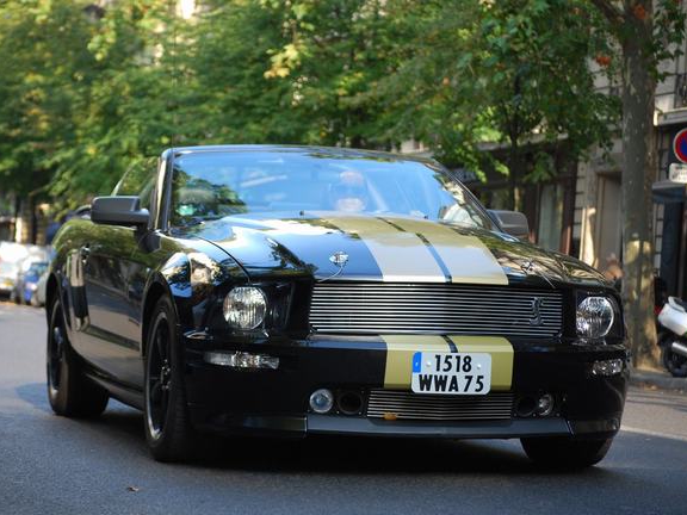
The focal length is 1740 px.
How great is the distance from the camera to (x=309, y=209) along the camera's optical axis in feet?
28.0

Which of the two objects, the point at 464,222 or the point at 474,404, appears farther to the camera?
the point at 464,222

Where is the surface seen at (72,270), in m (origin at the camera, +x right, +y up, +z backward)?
(-1.59, -0.07, -10.21)

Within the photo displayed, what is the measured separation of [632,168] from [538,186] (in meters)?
16.4

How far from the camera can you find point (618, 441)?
9.73 metres

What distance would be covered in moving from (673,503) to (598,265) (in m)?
27.3

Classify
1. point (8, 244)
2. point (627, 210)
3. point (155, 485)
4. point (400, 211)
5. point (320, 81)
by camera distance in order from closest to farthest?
point (155, 485)
point (400, 211)
point (627, 210)
point (320, 81)
point (8, 244)

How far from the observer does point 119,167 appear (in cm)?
3648

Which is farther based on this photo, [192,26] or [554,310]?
[192,26]

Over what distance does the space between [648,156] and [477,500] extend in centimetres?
1421

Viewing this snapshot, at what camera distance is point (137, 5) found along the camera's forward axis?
4076 centimetres

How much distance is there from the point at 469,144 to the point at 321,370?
23.3 m

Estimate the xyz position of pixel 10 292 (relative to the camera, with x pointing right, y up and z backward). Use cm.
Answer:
(-931, -98, -4856)

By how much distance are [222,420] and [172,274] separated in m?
0.77

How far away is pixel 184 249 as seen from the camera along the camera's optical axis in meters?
7.78

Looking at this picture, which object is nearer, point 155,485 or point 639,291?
point 155,485

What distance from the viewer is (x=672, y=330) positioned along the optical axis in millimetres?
20547

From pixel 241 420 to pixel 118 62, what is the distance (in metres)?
34.7

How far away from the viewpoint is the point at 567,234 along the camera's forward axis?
114ft

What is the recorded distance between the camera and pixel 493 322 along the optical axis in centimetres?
737

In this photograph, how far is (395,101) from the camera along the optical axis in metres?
29.1

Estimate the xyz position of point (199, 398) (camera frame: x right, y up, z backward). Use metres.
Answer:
(-0.60, -0.59, -7.29)

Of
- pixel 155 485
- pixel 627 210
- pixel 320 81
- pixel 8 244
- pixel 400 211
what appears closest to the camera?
pixel 155 485
